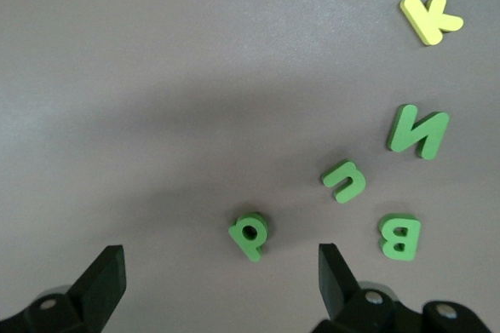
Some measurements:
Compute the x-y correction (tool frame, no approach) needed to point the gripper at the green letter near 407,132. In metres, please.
right 0.116 and up 0.053
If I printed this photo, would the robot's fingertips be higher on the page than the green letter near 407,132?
no
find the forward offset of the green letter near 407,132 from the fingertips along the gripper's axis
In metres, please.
0.051
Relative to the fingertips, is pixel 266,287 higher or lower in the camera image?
lower
